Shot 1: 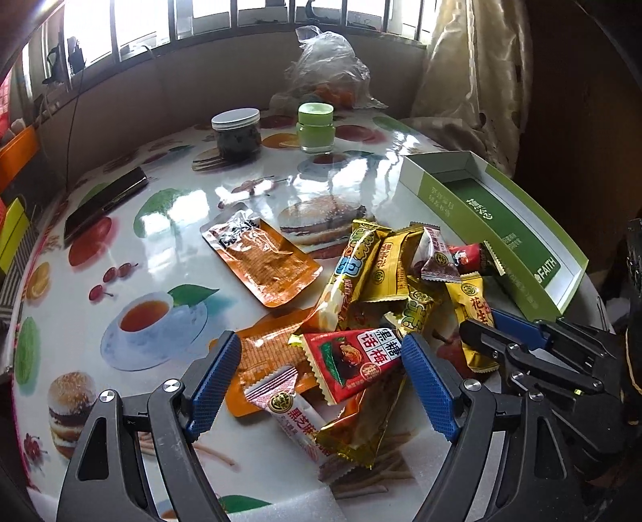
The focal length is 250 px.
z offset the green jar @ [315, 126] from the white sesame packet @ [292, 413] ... 17.6 centimeters
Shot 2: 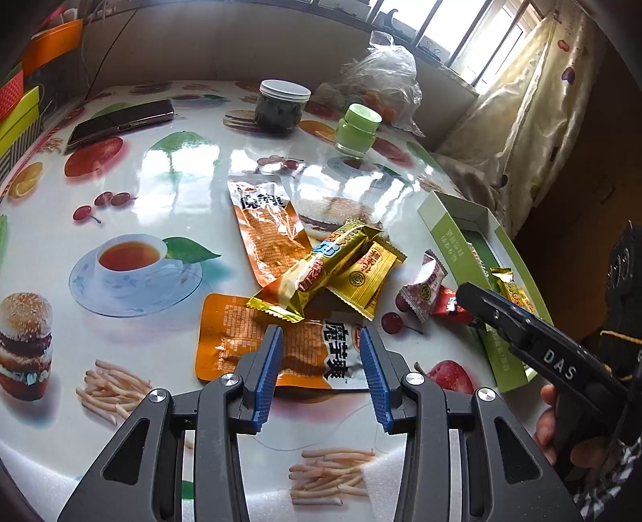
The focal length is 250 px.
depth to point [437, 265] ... 21.4 centimeters
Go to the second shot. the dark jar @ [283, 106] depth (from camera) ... 26.9 centimeters
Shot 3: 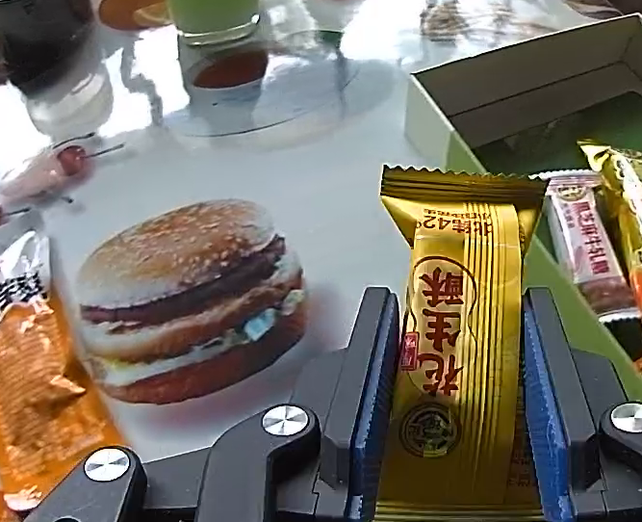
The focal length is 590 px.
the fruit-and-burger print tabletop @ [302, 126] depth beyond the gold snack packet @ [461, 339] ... 16.6 centimeters
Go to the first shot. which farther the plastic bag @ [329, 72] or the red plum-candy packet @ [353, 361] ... the plastic bag
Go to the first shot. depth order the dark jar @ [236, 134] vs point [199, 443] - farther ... the dark jar @ [236, 134]
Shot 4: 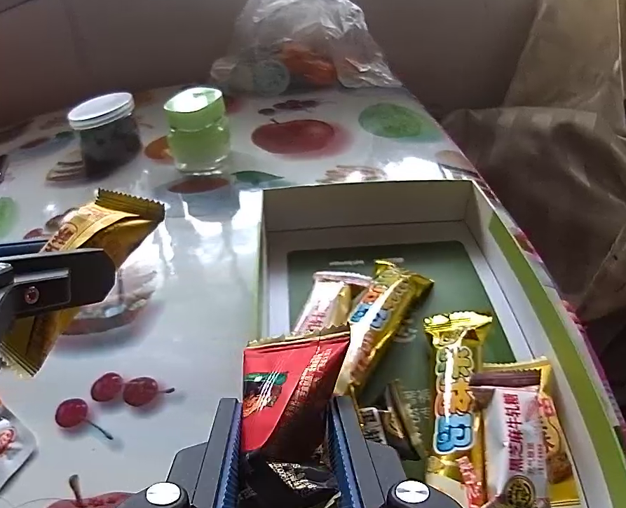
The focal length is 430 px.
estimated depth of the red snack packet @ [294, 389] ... 10.8 centimeters
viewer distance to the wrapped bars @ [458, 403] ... 16.5 centimeters
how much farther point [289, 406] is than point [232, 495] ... 2.0 centimeters
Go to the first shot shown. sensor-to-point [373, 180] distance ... 28.1 centimeters
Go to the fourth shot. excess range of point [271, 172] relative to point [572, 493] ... 22.9 centimeters
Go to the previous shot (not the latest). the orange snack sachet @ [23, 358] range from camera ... 20.9 centimeters
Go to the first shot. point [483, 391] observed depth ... 6.3 centimeters
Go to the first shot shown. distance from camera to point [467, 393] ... 6.3 centimeters
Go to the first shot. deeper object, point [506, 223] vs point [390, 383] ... point [506, 223]
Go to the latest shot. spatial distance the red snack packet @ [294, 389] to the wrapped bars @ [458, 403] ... 9.1 centimeters
